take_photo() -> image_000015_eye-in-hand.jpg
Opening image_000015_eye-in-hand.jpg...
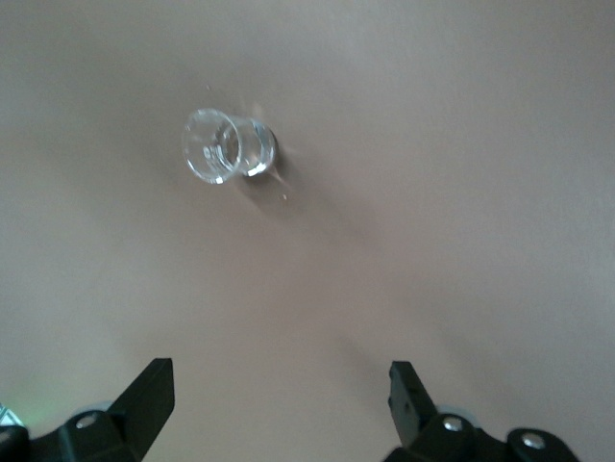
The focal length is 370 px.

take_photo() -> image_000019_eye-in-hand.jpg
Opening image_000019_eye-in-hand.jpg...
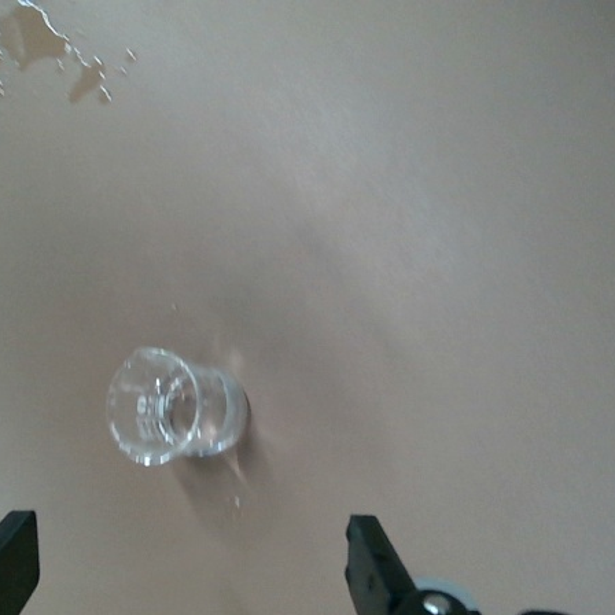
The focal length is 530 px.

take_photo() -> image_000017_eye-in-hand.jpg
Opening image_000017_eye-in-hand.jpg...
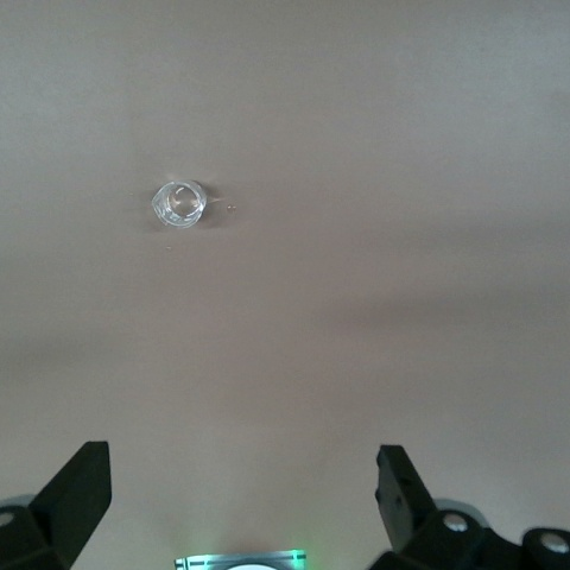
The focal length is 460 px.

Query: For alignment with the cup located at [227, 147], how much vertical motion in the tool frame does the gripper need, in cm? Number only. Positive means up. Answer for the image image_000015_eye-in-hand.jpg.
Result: +11.3
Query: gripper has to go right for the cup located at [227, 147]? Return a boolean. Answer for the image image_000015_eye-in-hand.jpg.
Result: false
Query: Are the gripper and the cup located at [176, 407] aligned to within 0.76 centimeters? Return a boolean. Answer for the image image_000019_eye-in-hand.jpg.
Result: false
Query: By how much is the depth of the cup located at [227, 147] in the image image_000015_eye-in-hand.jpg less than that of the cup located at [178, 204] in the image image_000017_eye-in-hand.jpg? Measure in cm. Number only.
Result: 22.1
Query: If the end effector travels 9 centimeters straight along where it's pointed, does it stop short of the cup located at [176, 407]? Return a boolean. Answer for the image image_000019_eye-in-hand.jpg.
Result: true
